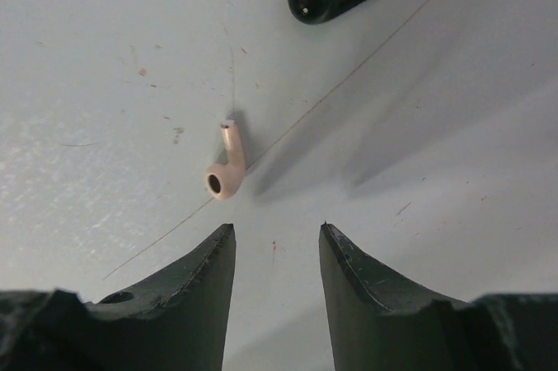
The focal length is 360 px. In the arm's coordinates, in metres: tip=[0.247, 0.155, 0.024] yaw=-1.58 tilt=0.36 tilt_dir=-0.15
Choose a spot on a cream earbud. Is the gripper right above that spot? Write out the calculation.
Cream earbud: at (225, 175)
Spot straight below the gripper: (275, 210)
Offset right in the image ≈ -0.020 m
Offset up in the image ≈ 0.023 m
Image right, in the arm's axes = (cos(yaw), sin(yaw)) = (cos(-1.58), sin(-1.58)) = (-0.009, -1.000)
Image up, in the arm's axes = (-sin(yaw), cos(yaw)) = (1.000, -0.009)
Move = offset right × image right + offset up × image up = -0.020 × (-0.009, -1.000) + 0.023 × (1.000, -0.009) = (0.023, 0.020) m
Goal = tip + move = (0.247, 0.155) + (0.023, 0.020) = (0.270, 0.175) m
Distance to move = √(0.023² + 0.020²) = 0.030 m
Lined up (within 0.02 m)? 0.030 ≥ 0.02, so no
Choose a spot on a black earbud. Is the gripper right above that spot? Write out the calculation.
Black earbud: at (317, 11)
Spot straight below the gripper: (275, 210)
Offset right in the image ≈ 0.013 m
Offset up in the image ≈ 0.083 m
Image right, in the arm's axes = (cos(yaw), sin(yaw)) = (cos(-1.58), sin(-1.58)) = (-0.009, -1.000)
Image up, in the arm's axes = (-sin(yaw), cos(yaw)) = (1.000, -0.009)
Move = offset right × image right + offset up × image up = 0.013 × (-0.009, -1.000) + 0.083 × (1.000, -0.009) = (0.083, -0.014) m
Goal = tip + move = (0.247, 0.155) + (0.083, -0.014) = (0.330, 0.141) m
Distance to move = √(0.083² + (-0.014)²) = 0.084 m
Lined up (within 0.02 m)? 0.084 ≥ 0.02, so no
